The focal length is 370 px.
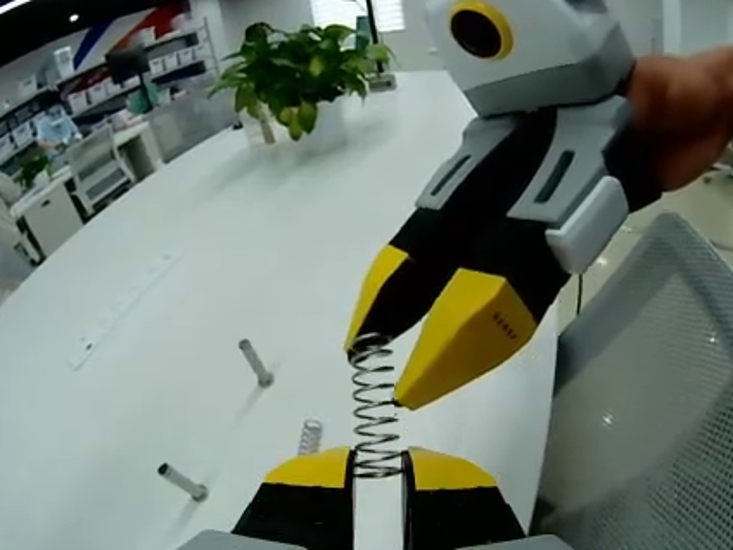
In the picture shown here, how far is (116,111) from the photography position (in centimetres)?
410.6

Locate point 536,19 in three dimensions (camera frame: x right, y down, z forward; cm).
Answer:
(5.7, -8.9, 9.3)

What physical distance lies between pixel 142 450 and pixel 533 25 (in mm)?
436

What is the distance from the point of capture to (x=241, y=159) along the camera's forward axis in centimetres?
93.4

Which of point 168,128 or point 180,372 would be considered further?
point 168,128

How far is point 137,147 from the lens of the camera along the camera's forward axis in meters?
2.609

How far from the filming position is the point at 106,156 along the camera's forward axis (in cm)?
230.6

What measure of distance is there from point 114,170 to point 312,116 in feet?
8.607

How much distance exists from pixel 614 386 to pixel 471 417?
4.98 inches

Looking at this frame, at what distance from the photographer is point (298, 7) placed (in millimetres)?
4953

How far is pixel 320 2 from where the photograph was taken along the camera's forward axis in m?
4.774

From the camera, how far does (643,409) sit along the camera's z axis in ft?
0.661

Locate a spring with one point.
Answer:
(379, 396)

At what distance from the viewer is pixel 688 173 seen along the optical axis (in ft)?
0.415

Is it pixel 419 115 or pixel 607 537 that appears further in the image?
pixel 419 115

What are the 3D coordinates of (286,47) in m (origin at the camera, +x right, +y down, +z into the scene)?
(-0.175, -0.479, 0.652)

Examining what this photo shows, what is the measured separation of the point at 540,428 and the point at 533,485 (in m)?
0.051

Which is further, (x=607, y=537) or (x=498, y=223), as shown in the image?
(x=607, y=537)
